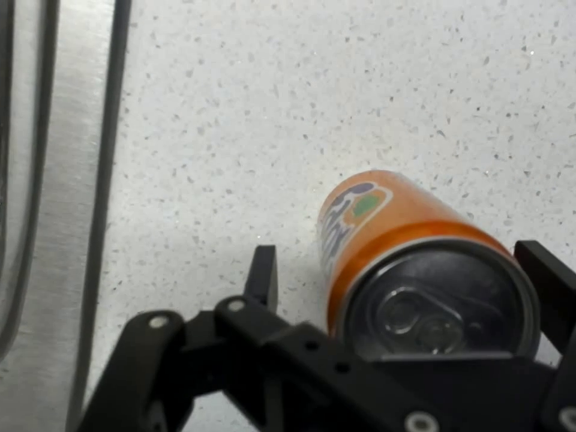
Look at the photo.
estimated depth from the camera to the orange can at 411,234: 12 centimeters
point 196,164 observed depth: 21 centimeters
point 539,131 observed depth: 20 centimeters
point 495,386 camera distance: 8 centimeters
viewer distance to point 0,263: 23 centimeters
